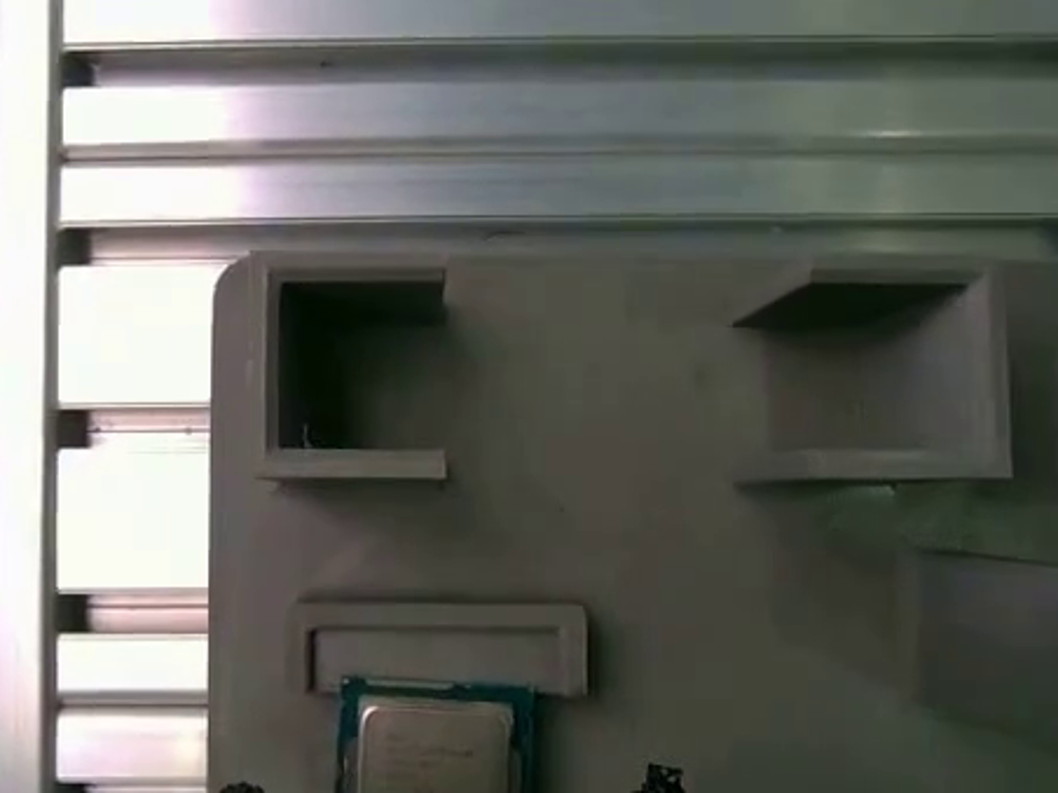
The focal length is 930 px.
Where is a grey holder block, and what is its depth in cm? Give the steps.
Location: (527, 646)
Edges: (293, 646), (586, 650)
Size in the image = sqrt((586 - 293)^2 + (650 - 646)^2) = 293 px
Physical size: about 5.7 cm
Distance = focal length * physical size / size in the image = 930 * 5.7 / 293 = 18.1 cm
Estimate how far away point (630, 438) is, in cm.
19.3
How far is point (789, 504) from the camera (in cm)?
19.1
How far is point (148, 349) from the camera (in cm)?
20.4
